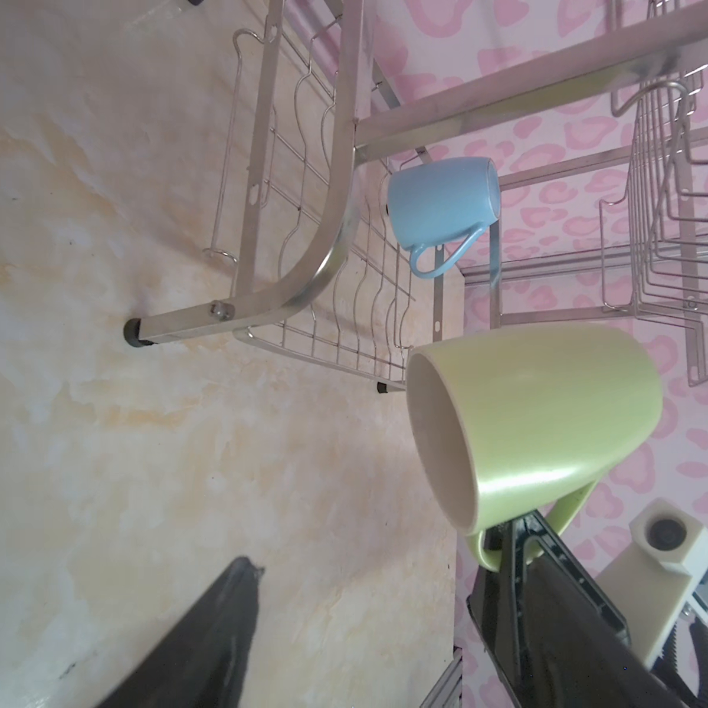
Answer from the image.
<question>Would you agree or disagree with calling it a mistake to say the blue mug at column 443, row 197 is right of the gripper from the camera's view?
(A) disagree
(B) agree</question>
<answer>(A)</answer>
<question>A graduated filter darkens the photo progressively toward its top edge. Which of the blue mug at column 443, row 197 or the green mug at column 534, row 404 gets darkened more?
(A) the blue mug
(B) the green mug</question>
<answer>(A)</answer>
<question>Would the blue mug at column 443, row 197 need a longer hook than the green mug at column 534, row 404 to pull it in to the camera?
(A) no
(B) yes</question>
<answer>(B)</answer>
